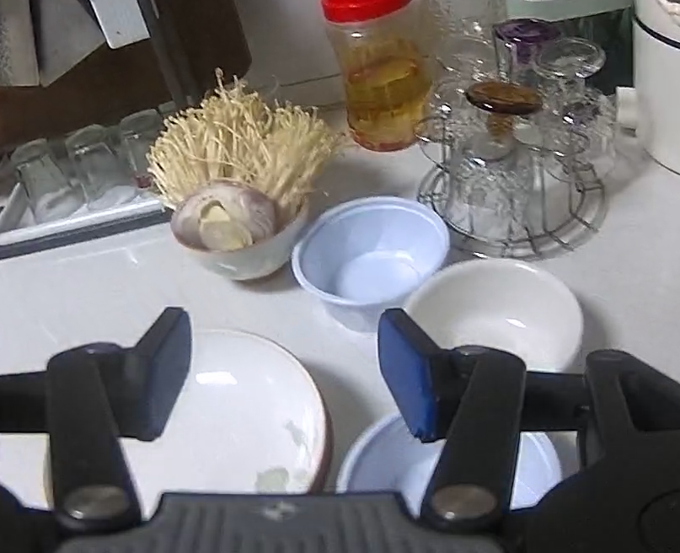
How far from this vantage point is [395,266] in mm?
517

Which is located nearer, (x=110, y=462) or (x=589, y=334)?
(x=110, y=462)

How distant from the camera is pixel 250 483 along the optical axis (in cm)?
38.4

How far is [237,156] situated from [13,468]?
31.8cm

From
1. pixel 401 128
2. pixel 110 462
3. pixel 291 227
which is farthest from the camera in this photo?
pixel 401 128

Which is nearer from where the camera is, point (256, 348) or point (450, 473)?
point (450, 473)

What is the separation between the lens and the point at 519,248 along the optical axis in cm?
49.6

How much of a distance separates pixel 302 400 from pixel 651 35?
0.405 meters

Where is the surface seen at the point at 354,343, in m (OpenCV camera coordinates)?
(0.011, 0.051, 0.468)

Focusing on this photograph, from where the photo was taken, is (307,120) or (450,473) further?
(307,120)

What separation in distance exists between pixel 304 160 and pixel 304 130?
0.099 feet

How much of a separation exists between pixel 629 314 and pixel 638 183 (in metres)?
0.159

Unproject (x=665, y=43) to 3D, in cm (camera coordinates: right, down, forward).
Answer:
(27.6, -18.0, 44.1)

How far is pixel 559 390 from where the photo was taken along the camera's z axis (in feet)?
0.296

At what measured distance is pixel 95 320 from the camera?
0.535 m

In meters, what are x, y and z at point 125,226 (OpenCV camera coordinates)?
(-0.225, -0.049, 0.628)

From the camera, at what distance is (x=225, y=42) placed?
594mm

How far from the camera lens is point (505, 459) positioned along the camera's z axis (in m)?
0.069

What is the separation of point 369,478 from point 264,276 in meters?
0.232

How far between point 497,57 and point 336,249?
0.688 feet

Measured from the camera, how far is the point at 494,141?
17.55 inches

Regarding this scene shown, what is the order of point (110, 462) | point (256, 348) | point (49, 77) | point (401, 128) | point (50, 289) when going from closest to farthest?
point (110, 462), point (256, 348), point (49, 77), point (50, 289), point (401, 128)

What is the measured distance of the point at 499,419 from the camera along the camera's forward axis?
0.078 metres
